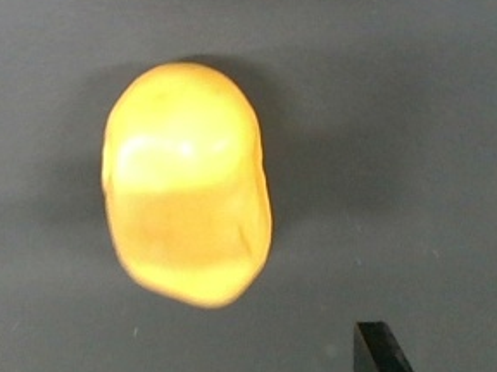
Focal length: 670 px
The potato: how long?
a: 127 mm b: 82 mm
=> b
With the gripper opened to 87 mm, will the potato fit between the fingers?
a: Yes b: No
=> a
What's the distance to the potato from the camera position?
a: 119 mm b: 204 mm
=> b
